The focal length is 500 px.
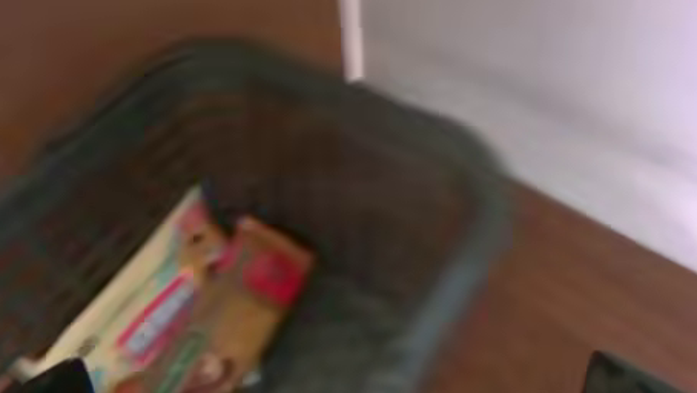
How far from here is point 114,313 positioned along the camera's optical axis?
1.366ft

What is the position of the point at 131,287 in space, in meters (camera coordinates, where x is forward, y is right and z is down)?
(0.423, -0.187, 0.079)

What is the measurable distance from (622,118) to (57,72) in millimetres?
532

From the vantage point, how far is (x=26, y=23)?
1.191 ft

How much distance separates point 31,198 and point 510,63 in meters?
0.49

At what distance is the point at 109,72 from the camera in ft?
1.42

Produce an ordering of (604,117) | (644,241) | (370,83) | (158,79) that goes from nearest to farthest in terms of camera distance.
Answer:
(158,79) < (604,117) < (644,241) < (370,83)

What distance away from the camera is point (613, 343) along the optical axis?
0.53 metres

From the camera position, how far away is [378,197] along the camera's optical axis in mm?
413

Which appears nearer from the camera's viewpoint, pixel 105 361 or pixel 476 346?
pixel 105 361

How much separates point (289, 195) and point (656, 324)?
1.387 feet

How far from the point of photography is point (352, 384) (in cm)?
48.2

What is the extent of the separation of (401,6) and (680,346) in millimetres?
496

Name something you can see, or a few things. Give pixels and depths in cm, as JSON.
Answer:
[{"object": "dark basket", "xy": [464, 267], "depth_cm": 28.0}, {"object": "snack packet", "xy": [186, 336], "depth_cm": 45.3}]

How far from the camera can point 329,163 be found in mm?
429

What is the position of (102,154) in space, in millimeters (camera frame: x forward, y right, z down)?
(381, -190, -32)

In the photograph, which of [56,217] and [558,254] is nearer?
[56,217]

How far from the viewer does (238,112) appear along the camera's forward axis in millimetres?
445
